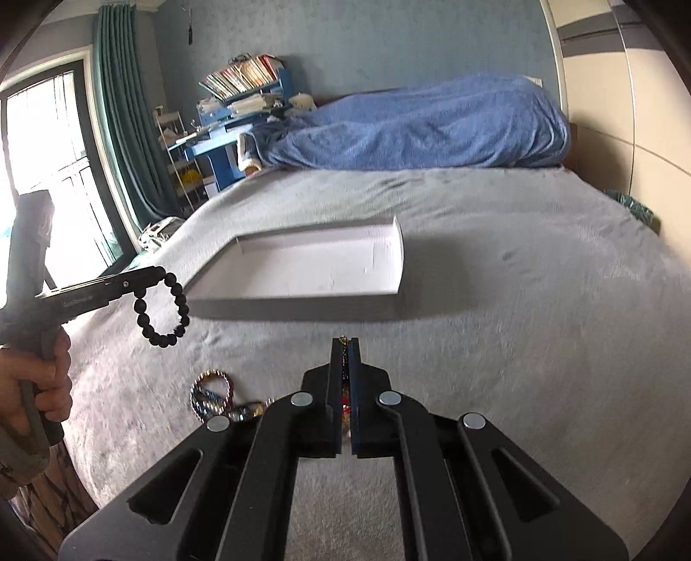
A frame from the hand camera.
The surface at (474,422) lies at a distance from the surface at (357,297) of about 20 cm.
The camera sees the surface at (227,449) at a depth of 6 cm.
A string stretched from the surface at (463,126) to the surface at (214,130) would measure 146 cm.
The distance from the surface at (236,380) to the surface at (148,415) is 12 cm.
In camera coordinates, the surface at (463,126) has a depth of 78 cm.
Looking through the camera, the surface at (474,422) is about 6 cm away.
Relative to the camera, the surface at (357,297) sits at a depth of 26 cm.
